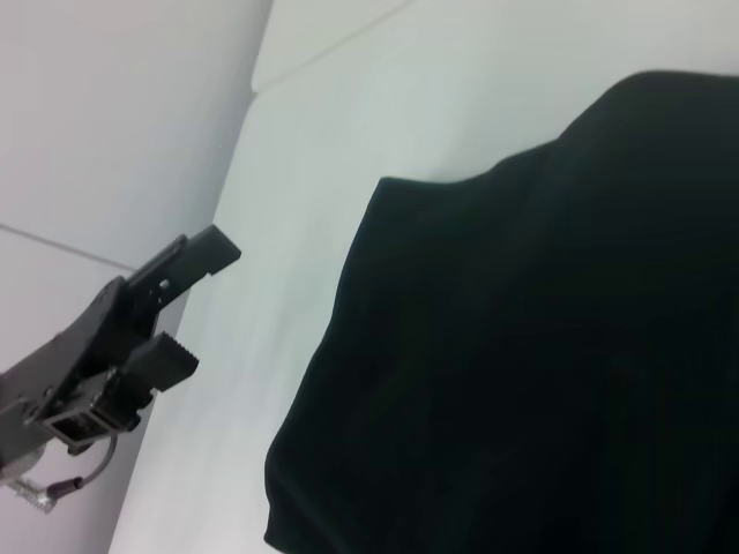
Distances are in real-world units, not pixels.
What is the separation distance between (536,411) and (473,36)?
280mm

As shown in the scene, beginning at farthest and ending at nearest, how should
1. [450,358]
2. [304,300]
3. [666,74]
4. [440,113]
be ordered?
[304,300] > [440,113] > [450,358] > [666,74]

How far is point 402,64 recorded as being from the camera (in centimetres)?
49.8

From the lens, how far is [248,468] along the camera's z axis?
492mm

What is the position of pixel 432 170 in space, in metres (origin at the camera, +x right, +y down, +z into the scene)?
(0.034, -0.066, 0.422)

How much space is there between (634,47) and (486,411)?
0.608ft

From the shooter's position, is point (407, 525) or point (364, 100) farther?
point (364, 100)

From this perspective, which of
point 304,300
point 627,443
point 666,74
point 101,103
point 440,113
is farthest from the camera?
point 101,103

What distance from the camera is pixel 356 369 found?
13.10 inches

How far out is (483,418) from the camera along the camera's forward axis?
247 mm

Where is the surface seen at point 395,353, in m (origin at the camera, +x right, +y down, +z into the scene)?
(0.009, 0.033, 0.313)

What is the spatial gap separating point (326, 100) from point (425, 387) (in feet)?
1.224

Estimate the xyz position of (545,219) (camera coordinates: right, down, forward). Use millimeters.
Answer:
(60, -21, 248)

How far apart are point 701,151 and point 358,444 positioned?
17.7cm

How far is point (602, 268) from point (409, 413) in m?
0.100

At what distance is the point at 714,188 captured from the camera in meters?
0.213

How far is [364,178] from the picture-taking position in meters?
0.492

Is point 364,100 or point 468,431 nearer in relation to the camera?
point 468,431

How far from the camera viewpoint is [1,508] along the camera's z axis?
0.704 meters

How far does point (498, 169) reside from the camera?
31.6cm

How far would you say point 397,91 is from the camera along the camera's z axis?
0.492m

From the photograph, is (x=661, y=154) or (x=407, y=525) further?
(x=407, y=525)

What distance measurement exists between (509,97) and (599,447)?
22.9 cm
